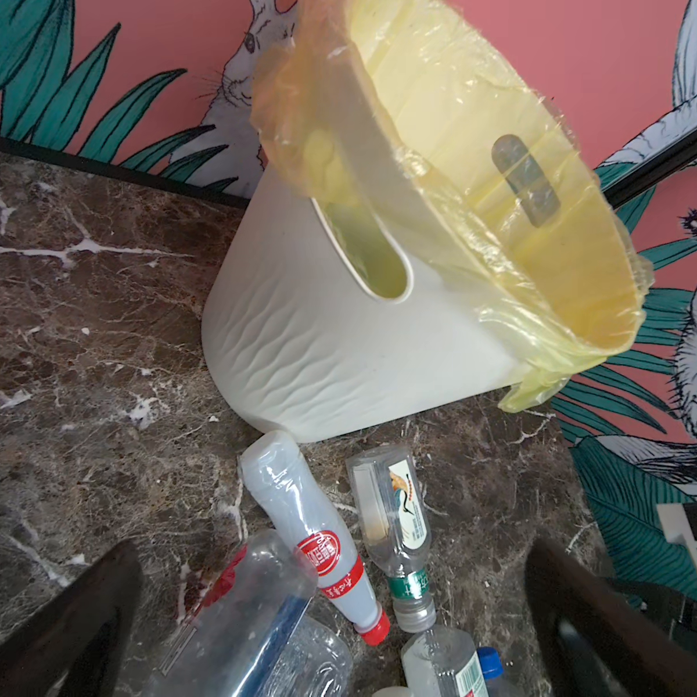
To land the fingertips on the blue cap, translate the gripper one hundred sixty-nine millimetres to the right, three hundred seventy-eight millimetres down and one hundred fifty-four millimetres forward.
